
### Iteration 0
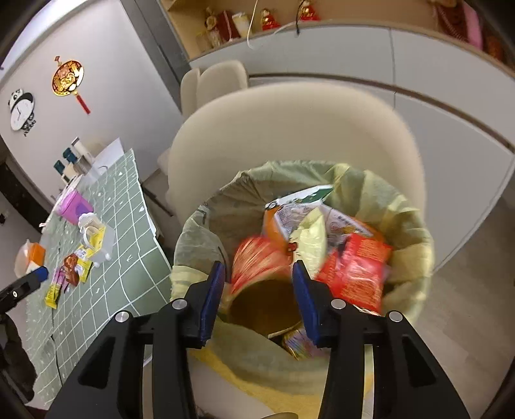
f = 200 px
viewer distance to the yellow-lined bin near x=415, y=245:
0.117m
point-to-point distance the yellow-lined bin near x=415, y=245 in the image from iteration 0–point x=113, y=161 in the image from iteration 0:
0.944m

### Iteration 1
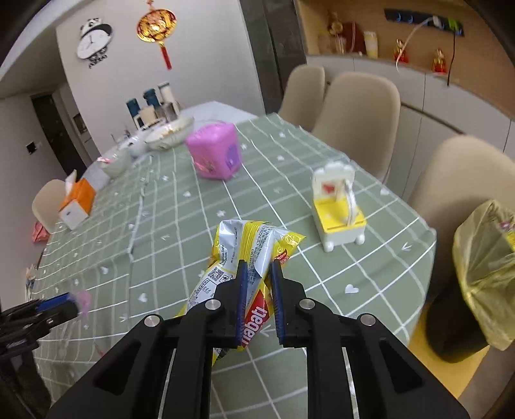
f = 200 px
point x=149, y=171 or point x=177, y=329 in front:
point x=177, y=329

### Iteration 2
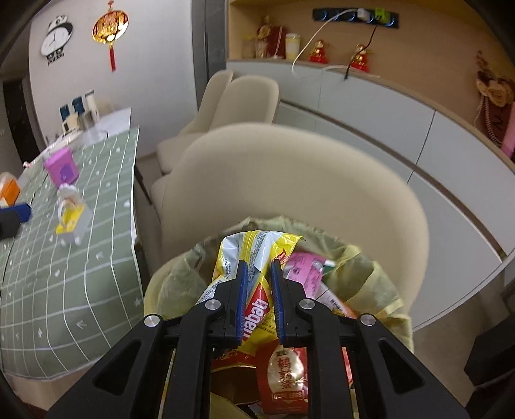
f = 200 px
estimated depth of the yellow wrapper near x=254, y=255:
0.127m
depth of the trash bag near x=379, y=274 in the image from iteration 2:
0.164m
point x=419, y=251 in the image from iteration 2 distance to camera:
0.155m

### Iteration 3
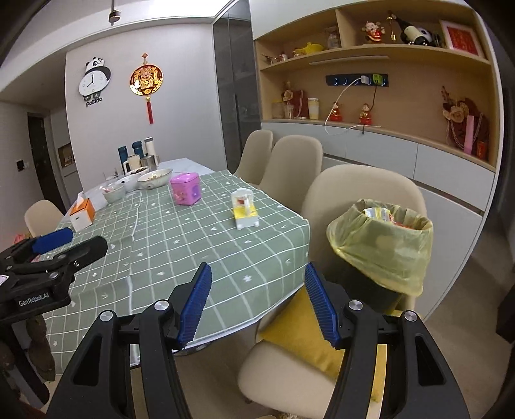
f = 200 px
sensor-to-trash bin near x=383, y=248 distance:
0.325m
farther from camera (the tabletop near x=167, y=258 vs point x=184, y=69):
point x=184, y=69
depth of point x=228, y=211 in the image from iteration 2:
0.247m
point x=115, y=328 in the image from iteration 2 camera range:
0.196m
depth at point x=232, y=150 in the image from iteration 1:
0.352m
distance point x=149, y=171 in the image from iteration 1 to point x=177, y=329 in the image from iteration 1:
0.522m
